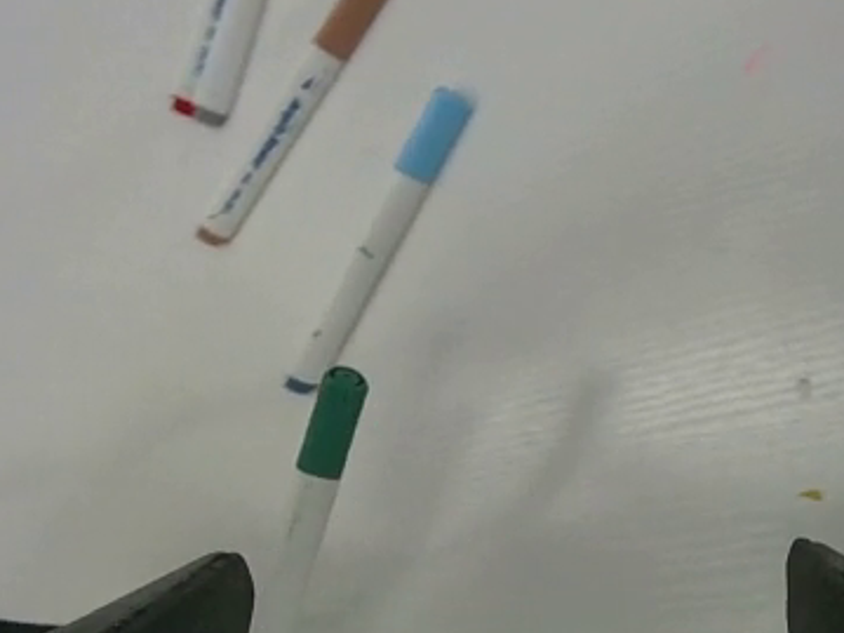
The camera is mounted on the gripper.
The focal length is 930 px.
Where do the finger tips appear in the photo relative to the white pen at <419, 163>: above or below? In the photo, the finger tips are below the white pen at <419, 163>.
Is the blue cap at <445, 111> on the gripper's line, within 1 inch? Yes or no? no
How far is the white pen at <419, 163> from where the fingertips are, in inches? 7.9 inches from the fingertips.
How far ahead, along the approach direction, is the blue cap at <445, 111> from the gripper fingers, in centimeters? 19.8 centimeters forward.
